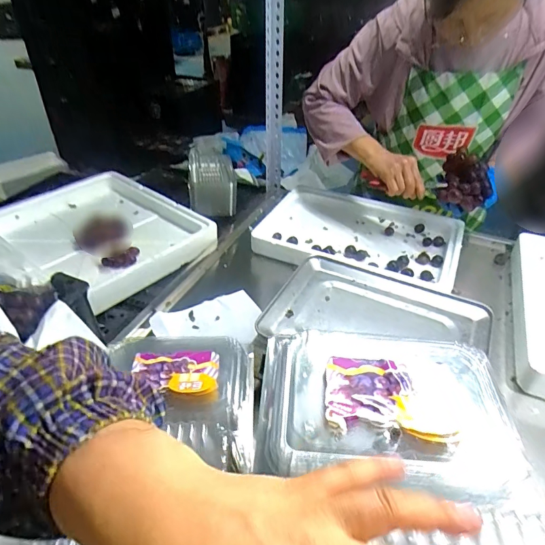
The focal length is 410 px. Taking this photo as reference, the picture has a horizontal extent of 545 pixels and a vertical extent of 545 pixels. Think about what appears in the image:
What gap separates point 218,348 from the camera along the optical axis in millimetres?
572

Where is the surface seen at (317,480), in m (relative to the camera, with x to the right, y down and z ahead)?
(0.023, 0.107, 0.212)

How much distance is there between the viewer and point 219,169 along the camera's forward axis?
3.764 feet

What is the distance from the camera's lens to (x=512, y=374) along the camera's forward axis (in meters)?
0.70

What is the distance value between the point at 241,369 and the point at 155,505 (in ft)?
1.22

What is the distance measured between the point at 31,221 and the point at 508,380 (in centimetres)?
106.6

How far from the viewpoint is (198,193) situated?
1057 millimetres

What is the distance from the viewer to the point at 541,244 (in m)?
0.94

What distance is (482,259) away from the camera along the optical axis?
982mm

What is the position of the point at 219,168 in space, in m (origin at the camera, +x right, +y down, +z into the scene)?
(-0.148, -0.289, 1.141)

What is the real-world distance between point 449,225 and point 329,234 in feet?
0.93

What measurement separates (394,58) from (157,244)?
65.2cm

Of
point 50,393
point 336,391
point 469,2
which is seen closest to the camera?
point 50,393

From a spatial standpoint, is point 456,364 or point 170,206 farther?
point 170,206

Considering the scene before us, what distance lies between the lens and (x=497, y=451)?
0.31 m

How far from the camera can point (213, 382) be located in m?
0.51

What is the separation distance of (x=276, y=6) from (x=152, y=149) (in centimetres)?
167.4

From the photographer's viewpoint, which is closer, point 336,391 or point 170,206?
point 336,391

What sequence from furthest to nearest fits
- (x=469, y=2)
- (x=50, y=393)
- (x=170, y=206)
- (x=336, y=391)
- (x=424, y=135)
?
(x=170, y=206) > (x=424, y=135) > (x=469, y=2) > (x=336, y=391) > (x=50, y=393)

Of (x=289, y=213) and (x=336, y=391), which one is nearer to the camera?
(x=336, y=391)

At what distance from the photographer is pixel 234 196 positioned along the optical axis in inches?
42.74

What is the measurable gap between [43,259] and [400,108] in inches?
33.51

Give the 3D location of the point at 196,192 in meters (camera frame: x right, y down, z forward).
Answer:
(-0.196, -0.205, 1.054)
